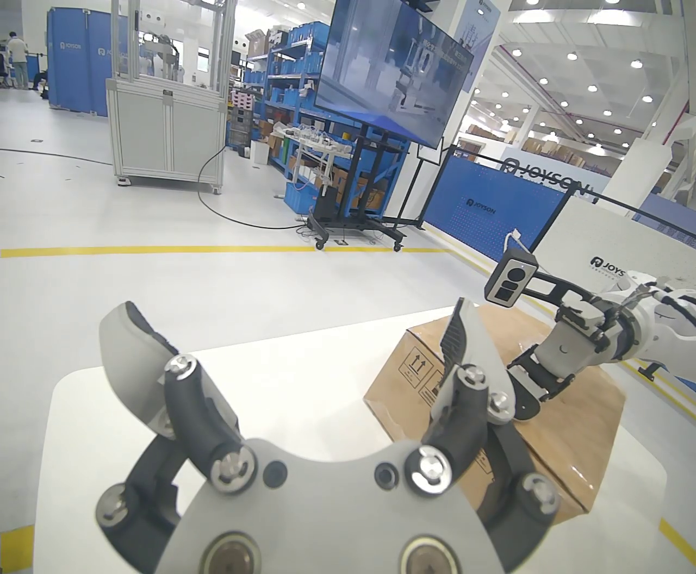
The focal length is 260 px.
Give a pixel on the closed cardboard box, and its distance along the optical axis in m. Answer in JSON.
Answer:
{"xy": [592, 412], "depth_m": 0.308}

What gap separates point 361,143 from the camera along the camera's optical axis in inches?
90.16

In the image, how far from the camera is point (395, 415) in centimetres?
36.2

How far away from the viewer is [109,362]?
75 mm

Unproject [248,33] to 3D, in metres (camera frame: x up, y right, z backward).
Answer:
(5.152, -1.681, -4.849)

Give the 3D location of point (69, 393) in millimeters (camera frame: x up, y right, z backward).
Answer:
(-124, -321, -294)

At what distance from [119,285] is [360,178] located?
94.67 inches

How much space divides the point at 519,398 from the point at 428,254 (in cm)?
298.1

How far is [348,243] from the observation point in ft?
8.666

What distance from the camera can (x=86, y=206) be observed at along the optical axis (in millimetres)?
1863

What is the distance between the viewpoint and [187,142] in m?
2.414

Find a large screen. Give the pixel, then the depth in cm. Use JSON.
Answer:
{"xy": [390, 64], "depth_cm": 184.9}

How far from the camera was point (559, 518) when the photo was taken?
8.14 inches

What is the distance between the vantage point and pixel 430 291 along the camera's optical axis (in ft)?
7.390

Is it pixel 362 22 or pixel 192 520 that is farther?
pixel 362 22

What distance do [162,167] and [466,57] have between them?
291.8cm

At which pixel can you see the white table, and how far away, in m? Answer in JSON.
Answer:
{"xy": [305, 375], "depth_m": 0.431}

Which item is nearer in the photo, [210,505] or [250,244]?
[210,505]

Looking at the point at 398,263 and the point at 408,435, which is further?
the point at 398,263

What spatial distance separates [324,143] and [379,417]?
2.620 metres
